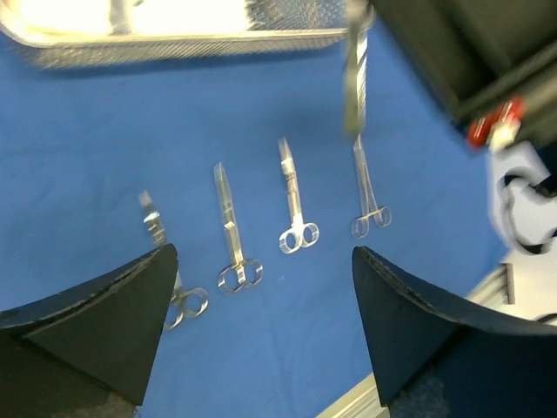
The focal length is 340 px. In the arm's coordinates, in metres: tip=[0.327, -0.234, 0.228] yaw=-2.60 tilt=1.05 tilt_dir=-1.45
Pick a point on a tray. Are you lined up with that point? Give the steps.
Tray: at (57, 34)
Going straight down, the gripper lands at: (147, 235)
Gap right in the picture: about -0.077 m
Gap up in the picture: about 0.150 m
Picture right, in the arm's axes = (cos(yaw), sin(yaw)) = (cos(-2.60), sin(-2.60)) = (-0.857, -0.516)
Picture up, in the arm's axes = (-sin(yaw), cos(yaw)) = (0.516, -0.857)
Move = gap right * picture right + gap up * picture up = -0.077 * (-0.857, -0.516) + 0.150 * (0.516, -0.857) = (0.143, -0.089) m
Target = tip + move = (0.327, -0.234) + (0.143, -0.089) = (0.470, -0.323) m
Distance to move = sqrt(0.143^2 + (-0.089)^2) = 0.168 m
Lined up (within 0.02 m)? 0.168 >= 0.02, so no
